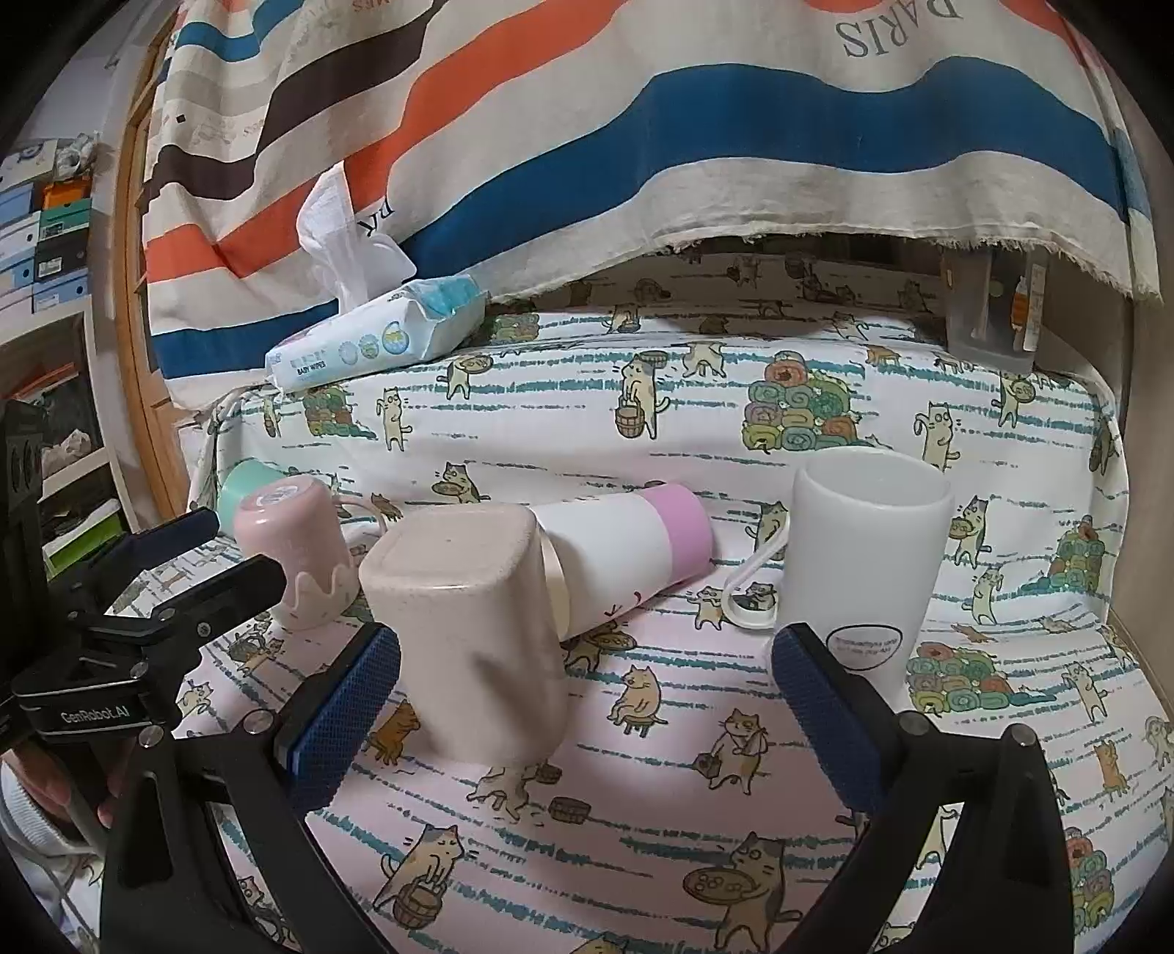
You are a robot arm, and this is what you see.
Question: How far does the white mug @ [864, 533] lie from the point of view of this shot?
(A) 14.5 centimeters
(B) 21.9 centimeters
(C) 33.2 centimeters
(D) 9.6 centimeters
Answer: A

